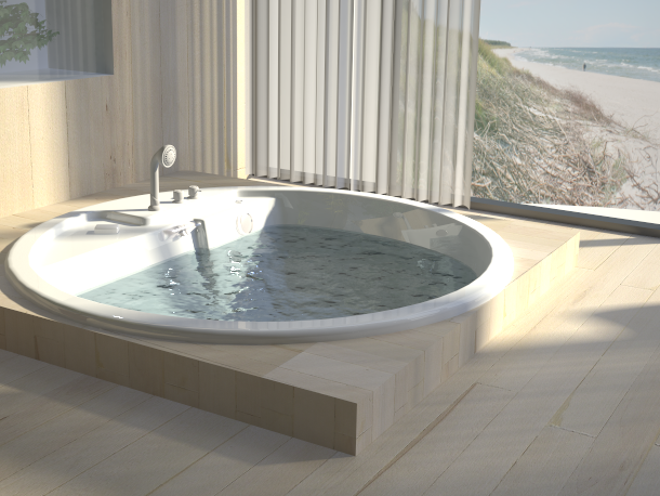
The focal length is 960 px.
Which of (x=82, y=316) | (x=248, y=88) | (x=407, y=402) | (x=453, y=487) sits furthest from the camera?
(x=248, y=88)

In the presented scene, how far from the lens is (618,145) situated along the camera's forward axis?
13.6 meters

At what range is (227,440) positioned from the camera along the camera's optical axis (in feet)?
7.15

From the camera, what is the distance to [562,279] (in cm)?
330

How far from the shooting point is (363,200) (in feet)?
12.3

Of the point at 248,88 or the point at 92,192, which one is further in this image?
the point at 248,88

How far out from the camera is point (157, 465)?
2.07 m

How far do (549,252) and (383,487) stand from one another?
1.41 m

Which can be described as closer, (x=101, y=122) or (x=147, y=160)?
(x=101, y=122)

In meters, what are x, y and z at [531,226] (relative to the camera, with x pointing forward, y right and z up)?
(3.48, 0.74, 0.08)

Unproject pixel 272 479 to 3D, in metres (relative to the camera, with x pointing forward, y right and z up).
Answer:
(2.02, -0.12, -0.48)

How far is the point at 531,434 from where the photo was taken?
2221 mm

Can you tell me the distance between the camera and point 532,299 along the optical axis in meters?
3.07

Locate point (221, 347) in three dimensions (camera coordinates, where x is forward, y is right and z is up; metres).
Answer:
(2.37, -0.27, -0.24)

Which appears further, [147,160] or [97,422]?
[147,160]

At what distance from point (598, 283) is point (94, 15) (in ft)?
7.14

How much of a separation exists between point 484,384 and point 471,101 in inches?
72.4

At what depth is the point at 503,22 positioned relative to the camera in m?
13.3

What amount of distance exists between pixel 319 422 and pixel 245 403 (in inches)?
8.0

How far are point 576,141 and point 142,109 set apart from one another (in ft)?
34.9

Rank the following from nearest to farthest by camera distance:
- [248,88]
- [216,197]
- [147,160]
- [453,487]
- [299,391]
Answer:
1. [453,487]
2. [299,391]
3. [216,197]
4. [147,160]
5. [248,88]

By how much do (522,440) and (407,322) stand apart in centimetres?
45

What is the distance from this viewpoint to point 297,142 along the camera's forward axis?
14.8ft
